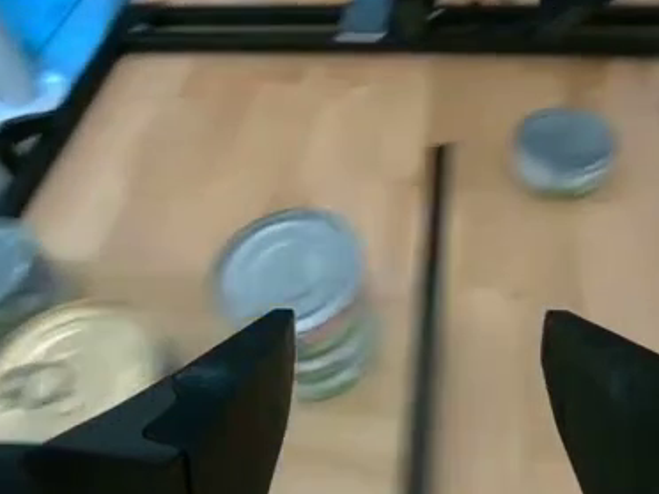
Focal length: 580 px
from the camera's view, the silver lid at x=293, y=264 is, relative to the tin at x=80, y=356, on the right.
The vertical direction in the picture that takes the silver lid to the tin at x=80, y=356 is down.
